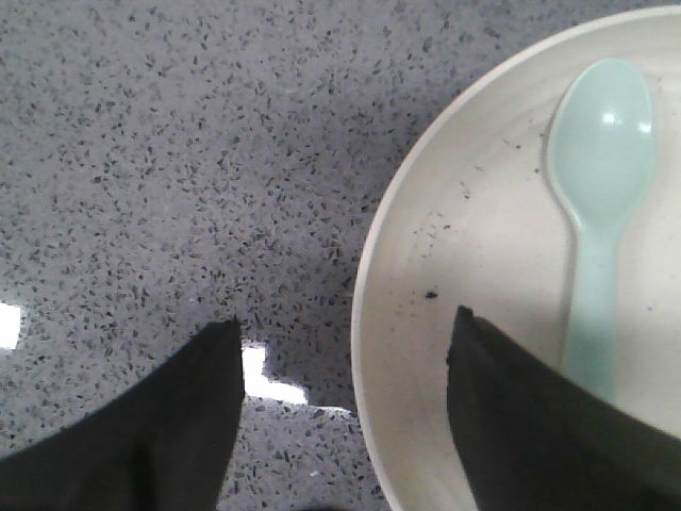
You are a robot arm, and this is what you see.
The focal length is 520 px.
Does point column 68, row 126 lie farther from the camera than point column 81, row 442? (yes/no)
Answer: Yes
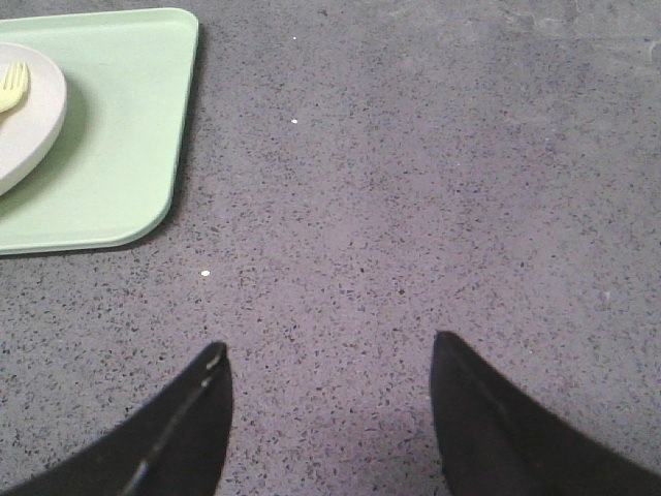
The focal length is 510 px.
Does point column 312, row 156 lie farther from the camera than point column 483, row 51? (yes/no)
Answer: No
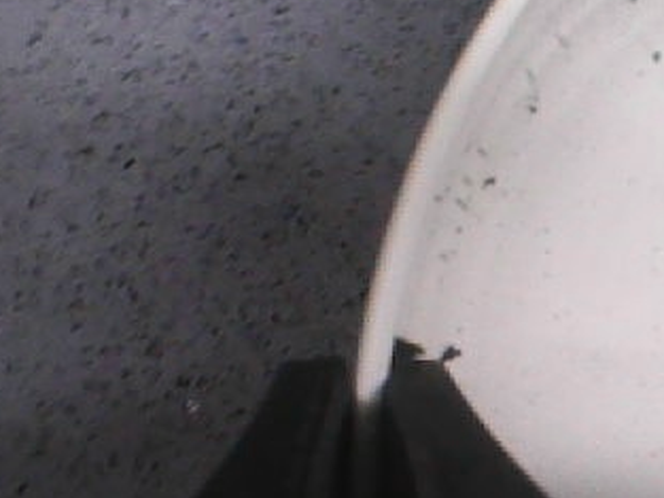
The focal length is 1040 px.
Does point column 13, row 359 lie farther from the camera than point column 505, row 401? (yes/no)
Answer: Yes
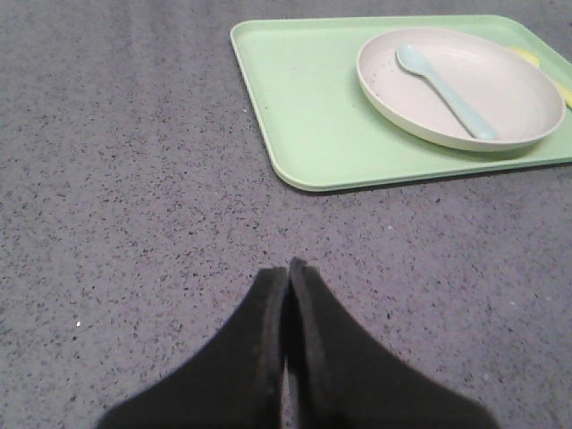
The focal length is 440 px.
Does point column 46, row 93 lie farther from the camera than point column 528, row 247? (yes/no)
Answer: Yes
